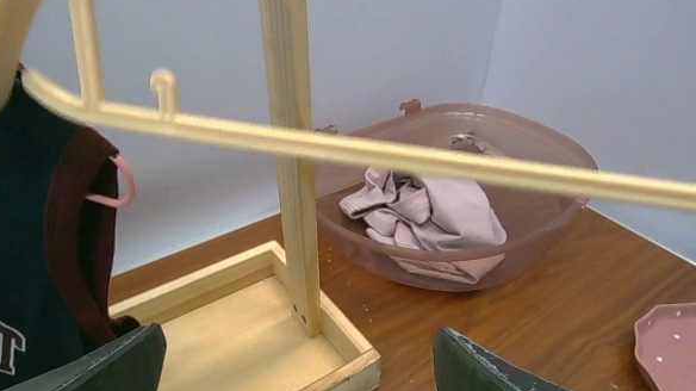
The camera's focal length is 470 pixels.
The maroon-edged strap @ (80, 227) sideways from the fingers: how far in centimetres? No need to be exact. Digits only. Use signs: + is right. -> -12
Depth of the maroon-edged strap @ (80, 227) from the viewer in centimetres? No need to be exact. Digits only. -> 25
